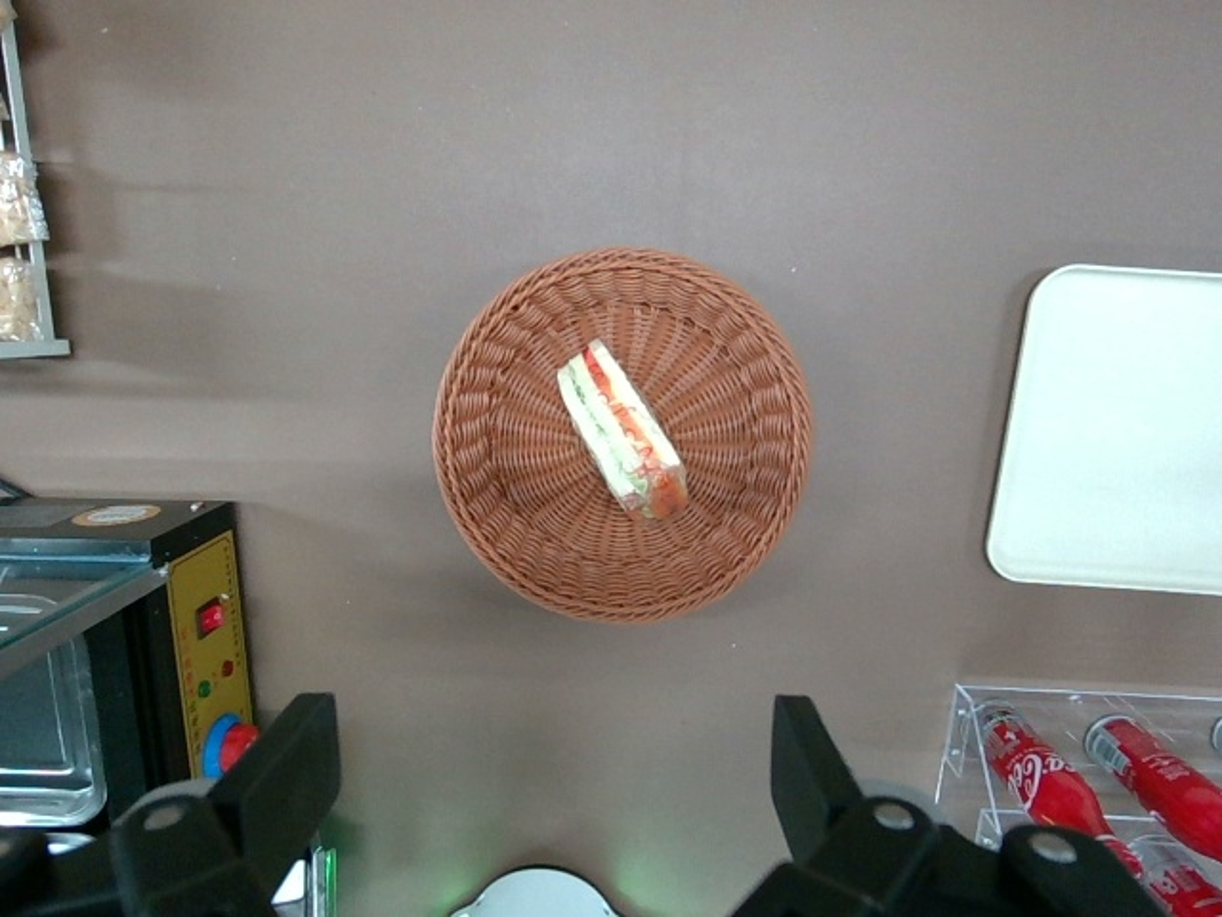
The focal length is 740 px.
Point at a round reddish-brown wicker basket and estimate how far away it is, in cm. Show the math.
Position in the image: (501, 503)
Edges: (432, 435), (810, 435)
Apparent span = 810 − 432 = 378 px
Real span ≈ 29.3 cm
Distance = focal length × real span / apparent span = 740 × 29.3 / 378 = 57.4 cm
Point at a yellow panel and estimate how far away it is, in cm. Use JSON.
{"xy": [199, 631], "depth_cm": 59.3}
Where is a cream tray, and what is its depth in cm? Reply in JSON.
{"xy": [1119, 430], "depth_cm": 61.1}
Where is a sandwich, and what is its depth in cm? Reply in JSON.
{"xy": [623, 430], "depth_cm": 52.7}
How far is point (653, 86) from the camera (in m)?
0.568
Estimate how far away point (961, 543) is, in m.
0.638
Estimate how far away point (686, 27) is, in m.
0.559
